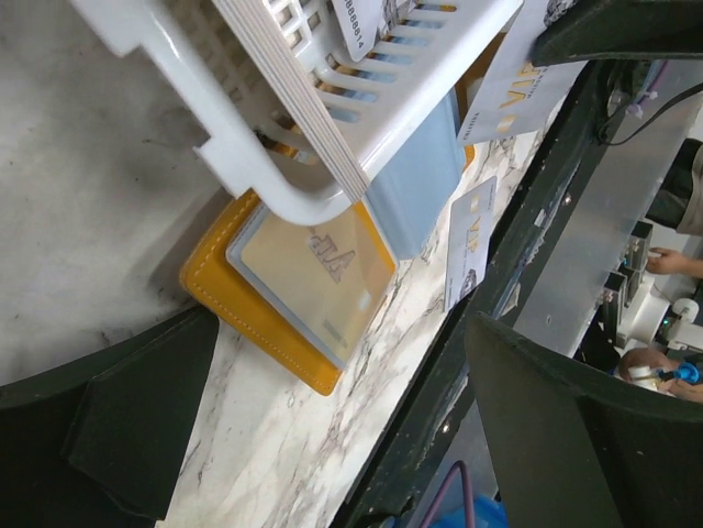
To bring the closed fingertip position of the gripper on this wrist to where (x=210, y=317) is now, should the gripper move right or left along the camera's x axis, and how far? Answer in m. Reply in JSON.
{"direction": "left", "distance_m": 0.042}

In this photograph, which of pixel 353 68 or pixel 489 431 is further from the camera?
pixel 353 68

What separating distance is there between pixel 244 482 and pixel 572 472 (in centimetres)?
17.2

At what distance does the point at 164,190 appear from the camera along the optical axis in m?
0.125

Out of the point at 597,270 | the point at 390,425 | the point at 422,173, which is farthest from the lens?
the point at 597,270

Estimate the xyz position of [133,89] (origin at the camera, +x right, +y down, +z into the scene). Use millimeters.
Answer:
(-57, -46, 110)

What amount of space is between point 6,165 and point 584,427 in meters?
0.130

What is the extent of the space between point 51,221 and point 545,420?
12.4 centimetres

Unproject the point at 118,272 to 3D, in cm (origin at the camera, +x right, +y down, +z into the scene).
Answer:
(-6.9, 0.1, 12.4)

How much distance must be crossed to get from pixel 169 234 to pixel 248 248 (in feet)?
0.079

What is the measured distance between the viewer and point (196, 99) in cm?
7.8

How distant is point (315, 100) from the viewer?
86 millimetres

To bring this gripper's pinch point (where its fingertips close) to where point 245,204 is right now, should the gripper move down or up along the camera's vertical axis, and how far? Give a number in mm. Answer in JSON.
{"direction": "up", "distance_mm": 39}

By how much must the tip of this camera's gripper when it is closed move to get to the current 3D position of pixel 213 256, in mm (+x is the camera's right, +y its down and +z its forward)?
(-36, -22, -21)

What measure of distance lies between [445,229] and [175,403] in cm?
18.8

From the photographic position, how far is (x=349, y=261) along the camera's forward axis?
0.178 metres

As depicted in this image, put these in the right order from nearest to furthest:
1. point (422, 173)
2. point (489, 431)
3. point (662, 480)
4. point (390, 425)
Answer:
point (662, 480), point (489, 431), point (422, 173), point (390, 425)

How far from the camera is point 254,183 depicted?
0.311 ft

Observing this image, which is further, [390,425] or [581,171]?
[581,171]

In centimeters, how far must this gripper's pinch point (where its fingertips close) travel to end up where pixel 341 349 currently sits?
4.0

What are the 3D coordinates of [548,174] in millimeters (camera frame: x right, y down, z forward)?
(164, -80, 362)

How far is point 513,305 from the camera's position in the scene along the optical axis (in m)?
0.402

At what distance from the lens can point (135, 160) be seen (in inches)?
4.59

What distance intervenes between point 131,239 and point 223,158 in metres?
0.053

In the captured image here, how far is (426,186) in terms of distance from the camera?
0.676 feet

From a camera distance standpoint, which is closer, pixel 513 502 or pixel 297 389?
pixel 513 502

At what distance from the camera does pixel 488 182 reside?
0.279 m
